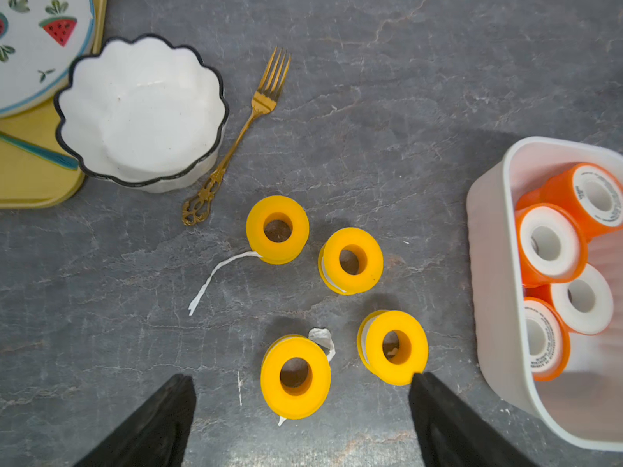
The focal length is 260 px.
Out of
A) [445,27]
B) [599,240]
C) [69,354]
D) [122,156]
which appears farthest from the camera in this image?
[445,27]

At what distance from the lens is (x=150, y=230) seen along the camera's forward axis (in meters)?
0.242

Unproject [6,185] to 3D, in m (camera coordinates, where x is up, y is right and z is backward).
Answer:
(0.041, -0.278, -0.225)

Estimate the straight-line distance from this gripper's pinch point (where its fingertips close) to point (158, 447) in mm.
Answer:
46

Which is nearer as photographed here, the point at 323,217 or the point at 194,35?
the point at 323,217

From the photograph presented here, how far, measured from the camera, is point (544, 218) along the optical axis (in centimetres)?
25.7

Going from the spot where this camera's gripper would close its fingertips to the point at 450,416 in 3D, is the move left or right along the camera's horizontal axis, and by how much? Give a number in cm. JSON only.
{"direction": "right", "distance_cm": 4.1}

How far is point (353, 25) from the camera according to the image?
34.2 centimetres

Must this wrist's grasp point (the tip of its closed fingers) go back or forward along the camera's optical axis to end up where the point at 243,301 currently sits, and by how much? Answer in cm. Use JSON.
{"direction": "forward", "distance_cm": 14.8}

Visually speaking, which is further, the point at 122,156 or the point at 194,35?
the point at 194,35

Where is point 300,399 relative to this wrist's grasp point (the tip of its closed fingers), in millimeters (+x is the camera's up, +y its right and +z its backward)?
(-75, -5, -116)

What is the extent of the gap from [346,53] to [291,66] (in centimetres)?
7.4

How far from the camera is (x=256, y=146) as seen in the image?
280 millimetres

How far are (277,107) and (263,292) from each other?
0.192 metres

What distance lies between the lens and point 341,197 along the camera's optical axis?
284 mm

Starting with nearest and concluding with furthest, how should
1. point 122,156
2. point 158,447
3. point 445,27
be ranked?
point 158,447, point 122,156, point 445,27

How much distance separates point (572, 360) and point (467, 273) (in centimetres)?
13.2

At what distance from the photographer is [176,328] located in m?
0.228

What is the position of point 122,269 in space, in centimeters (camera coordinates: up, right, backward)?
(-3.0, -17.3, -23.0)

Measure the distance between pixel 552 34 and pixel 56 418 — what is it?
0.722 metres

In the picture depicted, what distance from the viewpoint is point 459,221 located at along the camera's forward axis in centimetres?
30.2

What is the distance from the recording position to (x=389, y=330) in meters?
0.236

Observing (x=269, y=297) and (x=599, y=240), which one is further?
(x=599, y=240)

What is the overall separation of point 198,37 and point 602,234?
1.541 ft

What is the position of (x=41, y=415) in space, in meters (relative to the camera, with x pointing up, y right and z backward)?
(-0.135, -0.215, -0.196)

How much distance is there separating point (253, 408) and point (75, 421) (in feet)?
0.462

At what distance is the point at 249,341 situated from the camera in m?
0.236
